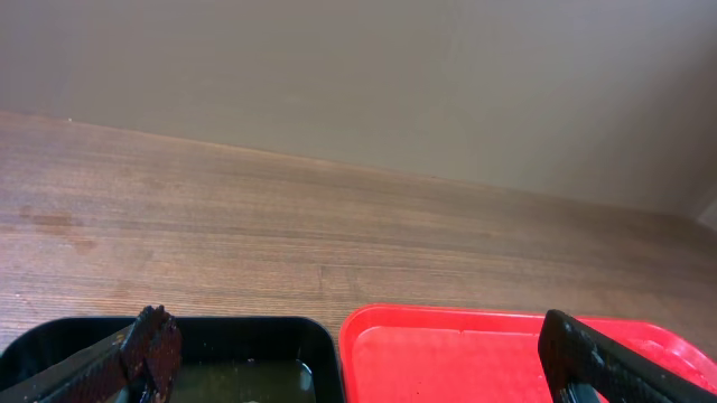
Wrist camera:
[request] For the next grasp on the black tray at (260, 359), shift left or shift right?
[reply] Left.
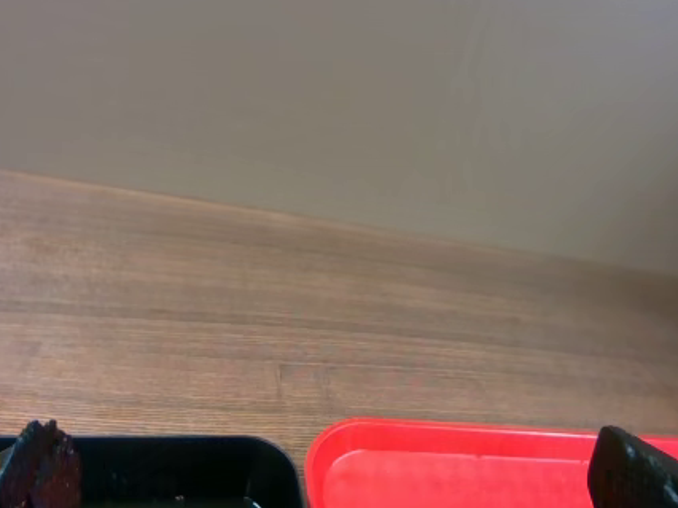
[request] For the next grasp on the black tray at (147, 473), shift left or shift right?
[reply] Left.
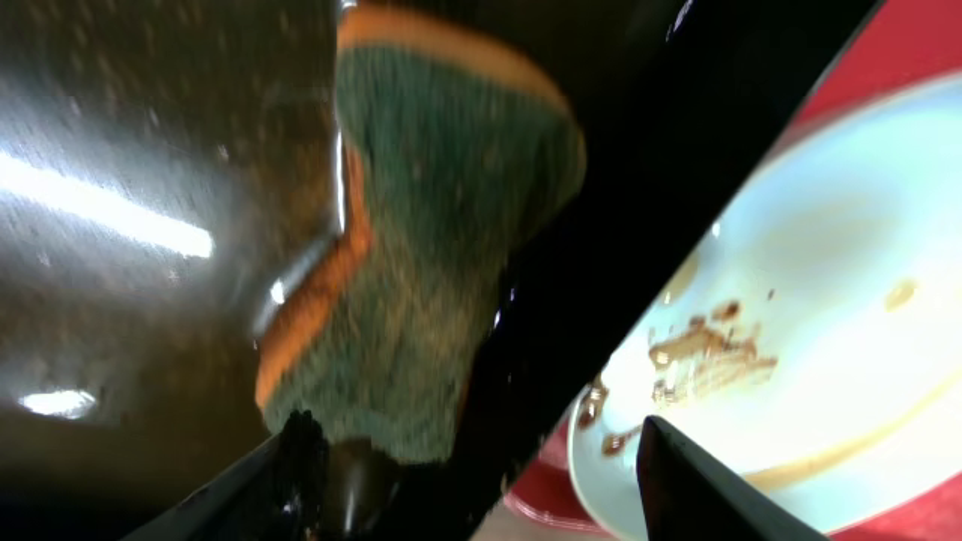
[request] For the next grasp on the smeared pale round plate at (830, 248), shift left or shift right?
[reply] Right.
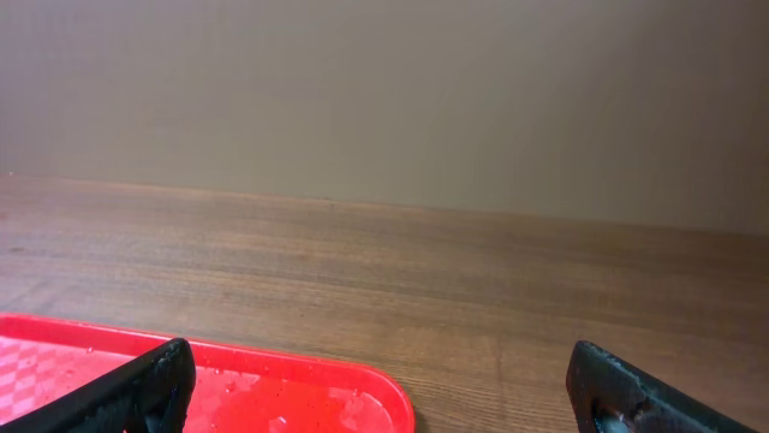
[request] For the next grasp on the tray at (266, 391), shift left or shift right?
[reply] Left.
